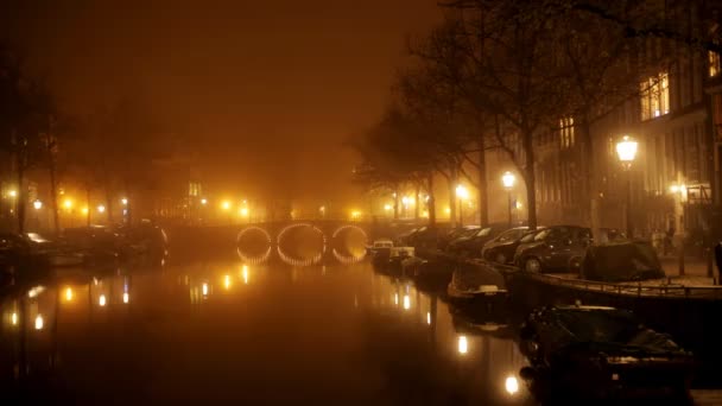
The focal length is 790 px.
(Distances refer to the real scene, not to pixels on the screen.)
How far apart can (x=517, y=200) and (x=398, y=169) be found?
550 inches

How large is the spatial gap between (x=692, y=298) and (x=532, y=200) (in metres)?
17.2

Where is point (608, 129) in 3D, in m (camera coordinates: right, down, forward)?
(15.80, -4.66, 50.50)

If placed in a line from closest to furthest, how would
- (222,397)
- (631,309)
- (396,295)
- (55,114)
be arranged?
1. (222,397)
2. (631,309)
3. (396,295)
4. (55,114)

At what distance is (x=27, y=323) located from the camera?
1027 inches

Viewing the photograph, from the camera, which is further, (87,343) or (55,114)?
(55,114)

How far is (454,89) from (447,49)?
8.05 feet

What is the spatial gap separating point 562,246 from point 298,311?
10.4 m

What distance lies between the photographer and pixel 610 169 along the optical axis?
1983 inches

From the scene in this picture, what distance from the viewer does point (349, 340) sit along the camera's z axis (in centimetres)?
2295

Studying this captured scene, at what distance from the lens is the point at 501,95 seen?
3881cm

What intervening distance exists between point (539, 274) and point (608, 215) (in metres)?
24.7

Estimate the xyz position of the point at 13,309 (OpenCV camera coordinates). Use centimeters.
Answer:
(-1298, 397, 2958)

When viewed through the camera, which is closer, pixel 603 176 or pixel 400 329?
pixel 400 329

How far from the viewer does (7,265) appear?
131 feet

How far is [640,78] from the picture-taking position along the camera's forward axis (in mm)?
37500

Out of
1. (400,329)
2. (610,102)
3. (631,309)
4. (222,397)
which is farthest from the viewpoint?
(610,102)

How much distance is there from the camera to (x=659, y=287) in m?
19.5

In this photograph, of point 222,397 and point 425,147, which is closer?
point 222,397

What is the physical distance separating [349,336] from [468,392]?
28.3 ft

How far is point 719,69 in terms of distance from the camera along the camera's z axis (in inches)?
1335

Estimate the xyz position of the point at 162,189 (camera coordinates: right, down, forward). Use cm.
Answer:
(-1970, -135, 7838)

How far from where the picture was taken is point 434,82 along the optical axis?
1569 inches
